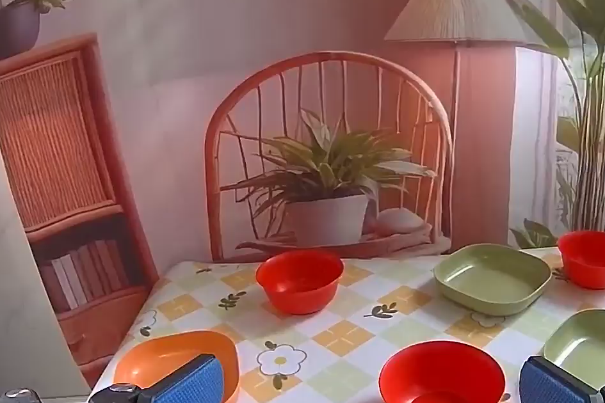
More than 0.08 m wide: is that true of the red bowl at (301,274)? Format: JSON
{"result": true}
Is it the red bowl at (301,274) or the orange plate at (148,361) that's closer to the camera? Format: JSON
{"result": "orange plate"}
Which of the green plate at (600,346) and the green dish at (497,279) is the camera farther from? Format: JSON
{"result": "green dish"}
